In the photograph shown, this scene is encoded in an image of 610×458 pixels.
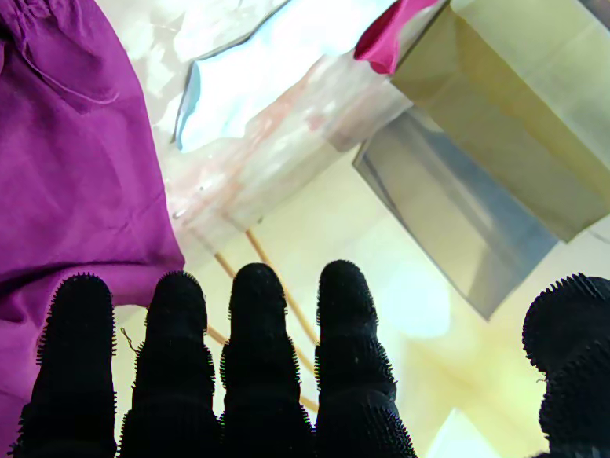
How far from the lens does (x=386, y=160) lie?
81.2 cm

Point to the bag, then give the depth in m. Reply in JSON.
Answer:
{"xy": [526, 94], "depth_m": 0.431}

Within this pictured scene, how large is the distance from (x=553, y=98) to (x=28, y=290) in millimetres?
472

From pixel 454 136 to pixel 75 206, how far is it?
42.8cm

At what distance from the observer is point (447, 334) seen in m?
0.758

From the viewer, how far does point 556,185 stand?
46.3 cm

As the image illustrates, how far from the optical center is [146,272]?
0.363 m

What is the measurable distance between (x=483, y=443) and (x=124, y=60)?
0.775m

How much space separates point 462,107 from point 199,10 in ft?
1.241

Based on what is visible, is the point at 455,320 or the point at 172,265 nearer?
the point at 172,265

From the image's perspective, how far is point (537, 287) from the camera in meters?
0.852

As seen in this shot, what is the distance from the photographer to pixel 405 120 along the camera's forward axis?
33.71 inches

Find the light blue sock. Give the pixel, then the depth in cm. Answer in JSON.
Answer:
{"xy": [292, 38], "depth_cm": 24.1}

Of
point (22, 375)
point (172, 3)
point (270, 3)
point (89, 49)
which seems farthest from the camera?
point (22, 375)

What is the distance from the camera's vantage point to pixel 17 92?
12.2 centimetres

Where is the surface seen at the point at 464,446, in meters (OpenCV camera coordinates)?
(0.248, 0.342, 0.699)

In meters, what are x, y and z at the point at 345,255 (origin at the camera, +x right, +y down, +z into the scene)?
(0.067, 0.045, 0.730)

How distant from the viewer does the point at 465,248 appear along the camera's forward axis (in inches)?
32.41

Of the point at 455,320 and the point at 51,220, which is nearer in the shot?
the point at 51,220
